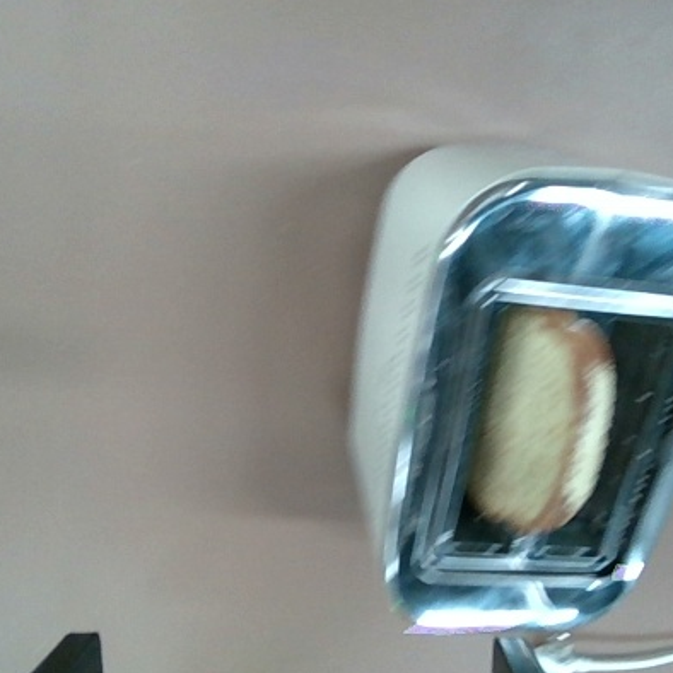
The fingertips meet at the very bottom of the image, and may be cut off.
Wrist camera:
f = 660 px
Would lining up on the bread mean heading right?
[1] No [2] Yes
[2]
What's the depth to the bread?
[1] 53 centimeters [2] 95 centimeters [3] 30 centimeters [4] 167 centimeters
[3]
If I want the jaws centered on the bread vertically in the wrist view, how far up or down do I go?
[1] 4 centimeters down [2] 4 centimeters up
[2]
